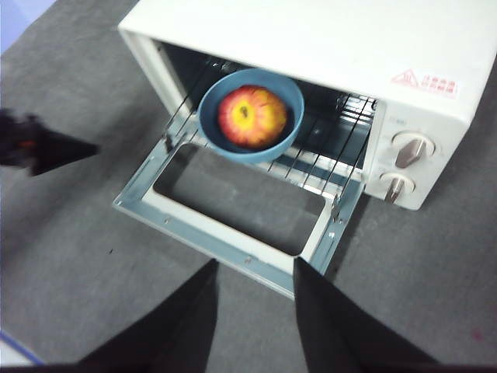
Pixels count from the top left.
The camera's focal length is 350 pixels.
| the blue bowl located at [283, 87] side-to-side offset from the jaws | right by 3.1 cm |
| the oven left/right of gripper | right |
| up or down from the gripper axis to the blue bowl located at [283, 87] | up |
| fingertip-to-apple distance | 26.5 cm |
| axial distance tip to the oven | 19.6 cm |
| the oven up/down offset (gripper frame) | up by 5.0 cm |
